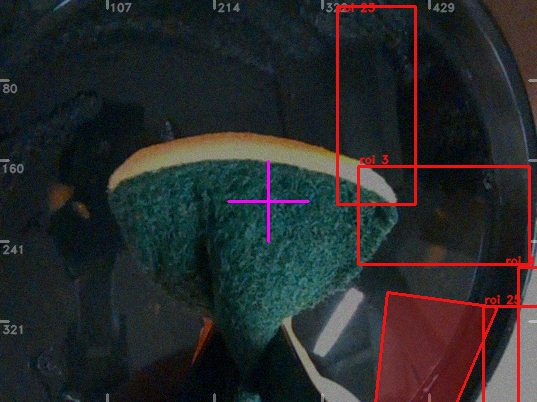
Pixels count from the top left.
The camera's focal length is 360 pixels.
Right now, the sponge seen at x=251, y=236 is 0.036 m from the gripper tips.
